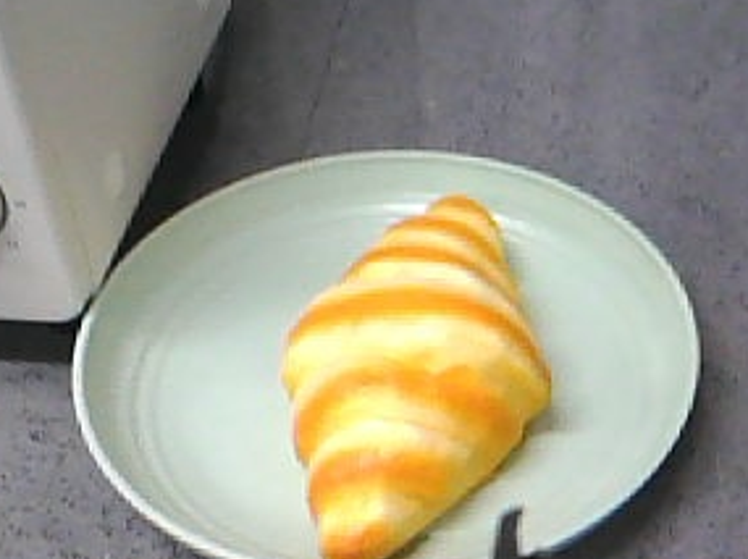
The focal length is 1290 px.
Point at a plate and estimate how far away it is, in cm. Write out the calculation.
Position in the image: (185, 413)
Edge pixels: (74, 372), (696, 372)
Span in the image = 696 - 74 = 622 px
Real span ≈ 19.1 cm
Distance = focal length × real span / span in the image = 1290 × 19.1 / 622 = 39.6 cm
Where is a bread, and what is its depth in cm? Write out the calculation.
Position in the image: (410, 366)
Edge pixels: (327, 289), (482, 478)
Span in the image = √((482 - 327)² + (478 - 289)²) = 244 px
Real span ≈ 7.5 cm
Distance = focal length × real span / span in the image = 1290 × 7.5 / 244 = 39.7 cm
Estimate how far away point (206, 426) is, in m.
0.413
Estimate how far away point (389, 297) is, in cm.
38.6
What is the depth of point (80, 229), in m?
0.406
